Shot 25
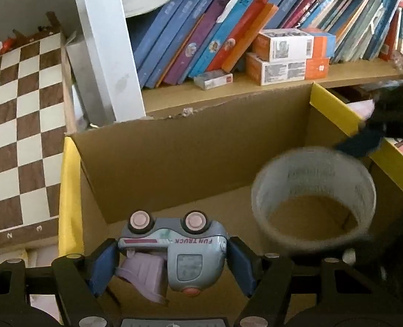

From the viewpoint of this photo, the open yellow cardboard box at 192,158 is 0.25 metres away.
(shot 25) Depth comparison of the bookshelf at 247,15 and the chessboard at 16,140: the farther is the bookshelf.
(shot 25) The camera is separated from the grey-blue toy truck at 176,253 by 0.13 metres.
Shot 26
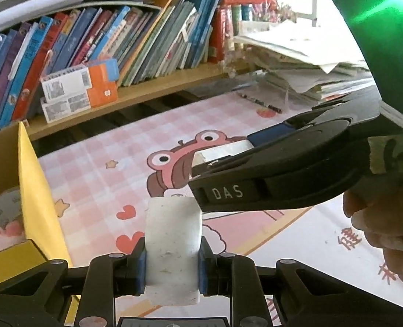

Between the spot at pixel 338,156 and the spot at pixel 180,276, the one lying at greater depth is the spot at pixel 180,276.
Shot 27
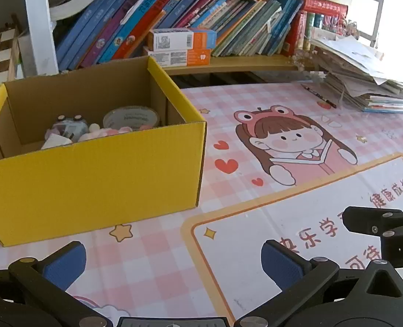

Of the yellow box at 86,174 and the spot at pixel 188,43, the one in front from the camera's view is the yellow box at 86,174.
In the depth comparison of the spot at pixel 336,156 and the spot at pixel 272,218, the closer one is the spot at pixel 272,218.
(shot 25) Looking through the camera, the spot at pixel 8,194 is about 0.22 metres away.
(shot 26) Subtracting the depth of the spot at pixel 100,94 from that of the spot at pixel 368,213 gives -0.37 metres.
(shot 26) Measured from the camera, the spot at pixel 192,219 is 0.12 metres away.
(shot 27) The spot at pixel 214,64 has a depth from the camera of 0.61 metres.
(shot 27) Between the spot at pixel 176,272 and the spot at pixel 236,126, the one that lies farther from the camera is the spot at pixel 236,126.
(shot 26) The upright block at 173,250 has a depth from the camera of 0.12 metres.
